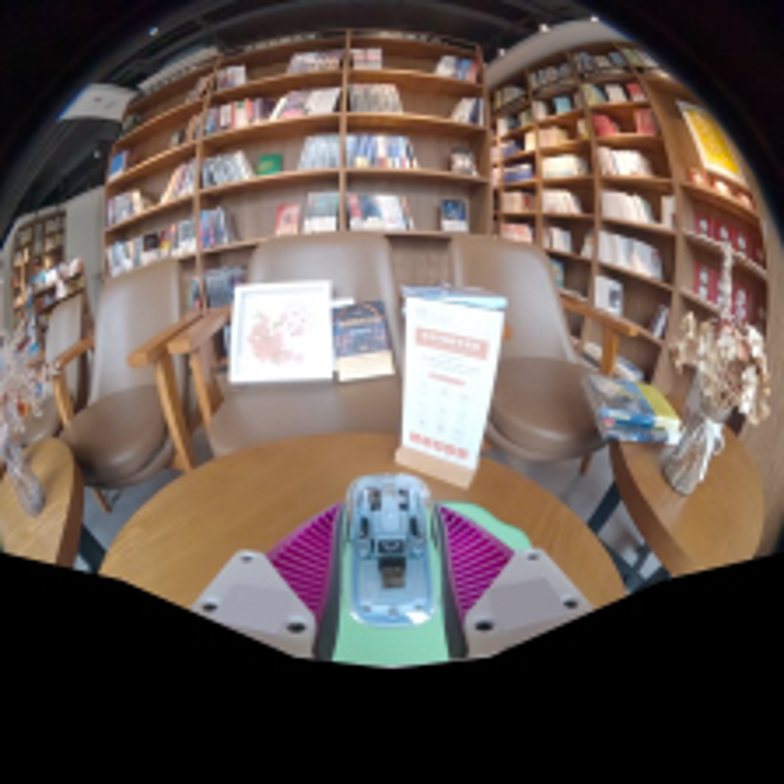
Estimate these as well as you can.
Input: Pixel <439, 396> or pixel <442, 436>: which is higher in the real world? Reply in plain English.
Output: It's pixel <439, 396>.
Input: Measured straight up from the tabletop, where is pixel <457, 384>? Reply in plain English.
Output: It's 5.0 inches up.
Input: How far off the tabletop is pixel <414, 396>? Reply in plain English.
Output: It's 3.8 inches up.
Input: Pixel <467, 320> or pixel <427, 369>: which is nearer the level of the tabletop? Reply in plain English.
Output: Pixel <427, 369> is lower.
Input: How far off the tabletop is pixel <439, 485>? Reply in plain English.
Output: Its height is 0.0 inches.
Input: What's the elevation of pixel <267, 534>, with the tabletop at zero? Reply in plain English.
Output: Its height is 0.0 inches.
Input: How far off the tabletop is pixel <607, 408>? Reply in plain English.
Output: It's 1.7 inches up.
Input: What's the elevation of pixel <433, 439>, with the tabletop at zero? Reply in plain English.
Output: Its height is 1.7 inches.
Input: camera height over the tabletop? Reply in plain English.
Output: It's 11.3 inches up.
